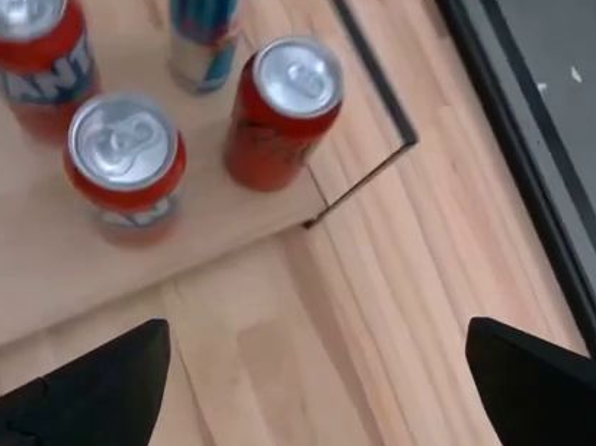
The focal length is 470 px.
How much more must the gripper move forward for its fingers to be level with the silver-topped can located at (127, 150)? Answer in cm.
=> 15.3 centimeters ahead.
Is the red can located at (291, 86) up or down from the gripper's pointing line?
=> To aim directly at the red can located at (291, 86), the end effector must shift, in its own frame, up.
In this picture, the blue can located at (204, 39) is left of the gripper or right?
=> Left, no doubt.
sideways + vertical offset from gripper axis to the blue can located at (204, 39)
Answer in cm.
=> It's 6.4 centimeters to the left and 8.0 centimeters up.
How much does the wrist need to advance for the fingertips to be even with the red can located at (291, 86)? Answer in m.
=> 0.196 meters along the approach axis.
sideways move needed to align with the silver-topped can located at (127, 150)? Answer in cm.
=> It comes to 9.1 centimeters to the left.
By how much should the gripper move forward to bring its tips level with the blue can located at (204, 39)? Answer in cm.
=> 26.3 centimeters more.
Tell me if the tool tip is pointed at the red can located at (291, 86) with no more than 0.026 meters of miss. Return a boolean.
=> false
